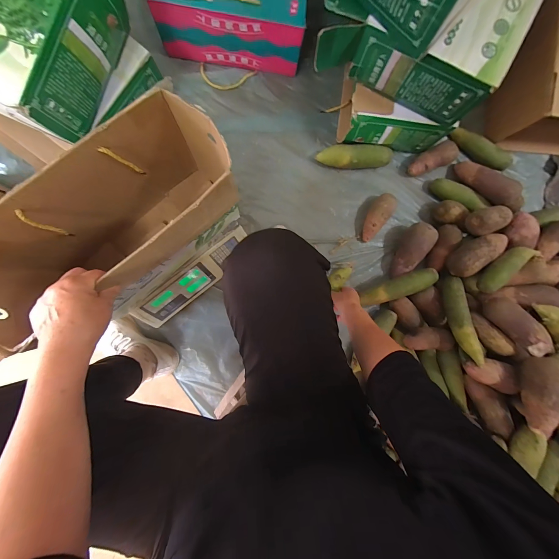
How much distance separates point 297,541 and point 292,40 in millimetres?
845

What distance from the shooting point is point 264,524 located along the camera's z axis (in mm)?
203

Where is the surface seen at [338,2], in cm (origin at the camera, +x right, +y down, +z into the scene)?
(11.0, -51.2, 46.3)

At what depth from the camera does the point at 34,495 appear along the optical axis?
213 millimetres

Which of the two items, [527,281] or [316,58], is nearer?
[316,58]

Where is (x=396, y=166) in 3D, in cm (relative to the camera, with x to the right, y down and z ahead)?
(34.0, -32.8, 72.9)

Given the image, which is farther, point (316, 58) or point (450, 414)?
point (316, 58)

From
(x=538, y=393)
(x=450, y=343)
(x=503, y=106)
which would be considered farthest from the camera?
(x=503, y=106)

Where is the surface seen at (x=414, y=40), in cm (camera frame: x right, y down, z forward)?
(23.2, -40.9, 42.8)

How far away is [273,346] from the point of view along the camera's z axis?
0.307 metres

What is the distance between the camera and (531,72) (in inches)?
25.97

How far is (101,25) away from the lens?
0.419 meters

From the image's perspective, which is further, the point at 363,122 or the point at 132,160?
the point at 363,122

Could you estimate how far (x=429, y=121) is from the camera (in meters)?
0.578

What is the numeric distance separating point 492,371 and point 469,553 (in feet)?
1.914

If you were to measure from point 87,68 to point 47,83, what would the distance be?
7.8 centimetres

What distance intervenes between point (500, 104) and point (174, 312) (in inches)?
44.58

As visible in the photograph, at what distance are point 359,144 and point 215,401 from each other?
80.6cm

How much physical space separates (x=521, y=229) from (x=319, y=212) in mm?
544

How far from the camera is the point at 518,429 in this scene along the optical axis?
61.0 cm

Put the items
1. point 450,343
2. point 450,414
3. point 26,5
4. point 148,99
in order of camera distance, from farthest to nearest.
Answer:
point 450,343 → point 26,5 → point 148,99 → point 450,414

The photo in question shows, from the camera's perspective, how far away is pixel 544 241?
68.9cm

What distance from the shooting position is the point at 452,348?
0.672 m
